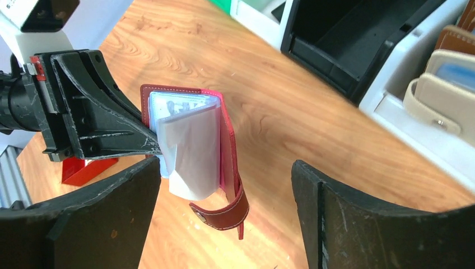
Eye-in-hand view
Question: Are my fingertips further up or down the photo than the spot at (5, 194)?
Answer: up

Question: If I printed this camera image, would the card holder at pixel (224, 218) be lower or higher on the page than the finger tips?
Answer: lower

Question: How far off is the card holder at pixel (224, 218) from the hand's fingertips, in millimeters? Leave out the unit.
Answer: 61

